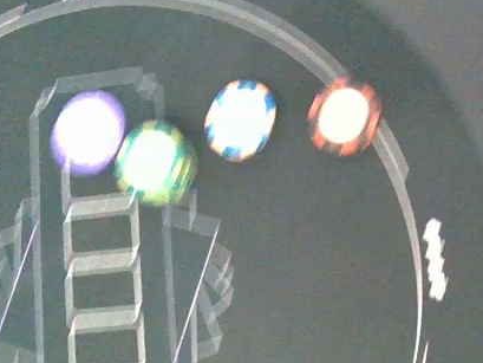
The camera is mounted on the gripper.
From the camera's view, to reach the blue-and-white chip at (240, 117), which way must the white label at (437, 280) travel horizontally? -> left
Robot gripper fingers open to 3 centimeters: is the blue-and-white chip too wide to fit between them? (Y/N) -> Y
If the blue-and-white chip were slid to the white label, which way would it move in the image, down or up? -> down
